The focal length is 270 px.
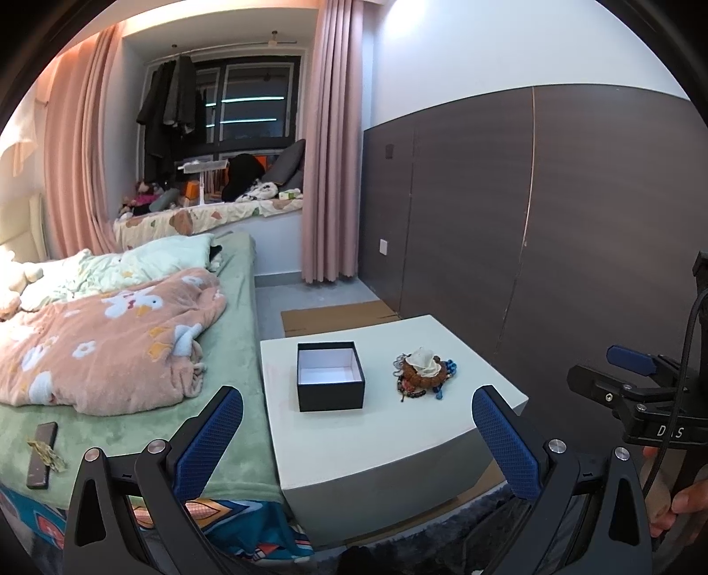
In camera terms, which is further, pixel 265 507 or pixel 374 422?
pixel 374 422

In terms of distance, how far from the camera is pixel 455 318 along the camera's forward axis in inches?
45.55

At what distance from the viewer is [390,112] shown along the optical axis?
1.445 m

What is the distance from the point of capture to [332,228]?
1866 mm

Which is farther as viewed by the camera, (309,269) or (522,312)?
(309,269)

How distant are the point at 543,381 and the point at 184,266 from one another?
1323mm

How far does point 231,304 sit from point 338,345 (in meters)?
0.440

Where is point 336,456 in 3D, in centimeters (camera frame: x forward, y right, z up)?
(33.9, -2.8, -20.7)

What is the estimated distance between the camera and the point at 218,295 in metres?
0.765

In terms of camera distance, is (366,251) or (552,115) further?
(366,251)

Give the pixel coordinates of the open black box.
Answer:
(330, 376)

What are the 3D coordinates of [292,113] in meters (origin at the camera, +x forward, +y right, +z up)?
(2.285, -0.673, 2.046)

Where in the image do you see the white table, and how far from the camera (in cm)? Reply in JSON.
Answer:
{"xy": [398, 425], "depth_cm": 39.7}

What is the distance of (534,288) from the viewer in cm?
74.2

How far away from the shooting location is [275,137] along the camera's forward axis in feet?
7.693

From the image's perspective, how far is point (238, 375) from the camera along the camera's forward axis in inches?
19.10

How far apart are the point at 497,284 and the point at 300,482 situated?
89.8 centimetres

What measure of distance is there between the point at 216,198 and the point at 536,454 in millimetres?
2391

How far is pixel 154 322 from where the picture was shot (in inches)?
19.27
